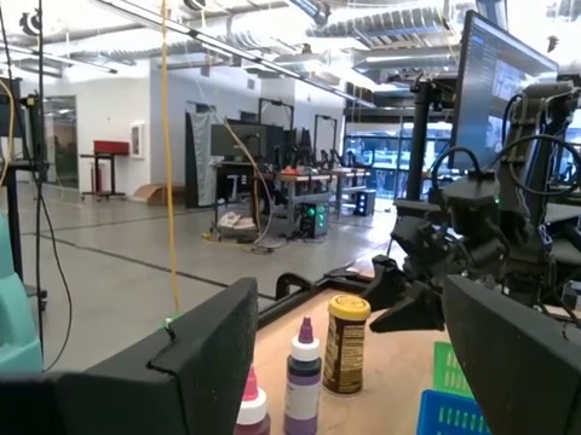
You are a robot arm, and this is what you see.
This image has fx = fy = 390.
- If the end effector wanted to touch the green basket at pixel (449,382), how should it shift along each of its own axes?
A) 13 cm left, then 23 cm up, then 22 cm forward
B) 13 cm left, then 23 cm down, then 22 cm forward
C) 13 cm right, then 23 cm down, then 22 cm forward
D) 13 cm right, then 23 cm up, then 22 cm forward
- C) 13 cm right, then 23 cm down, then 22 cm forward
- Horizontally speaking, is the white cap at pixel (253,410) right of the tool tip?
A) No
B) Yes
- A) No
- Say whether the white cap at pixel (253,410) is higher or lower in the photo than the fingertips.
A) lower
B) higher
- A) lower
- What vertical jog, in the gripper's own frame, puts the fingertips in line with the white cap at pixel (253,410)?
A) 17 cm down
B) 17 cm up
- A) 17 cm down
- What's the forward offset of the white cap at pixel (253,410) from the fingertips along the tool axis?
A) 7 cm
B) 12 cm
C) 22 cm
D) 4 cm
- B) 12 cm
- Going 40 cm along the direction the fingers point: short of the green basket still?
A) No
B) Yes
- A) No
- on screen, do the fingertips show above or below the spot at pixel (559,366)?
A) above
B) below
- A) above
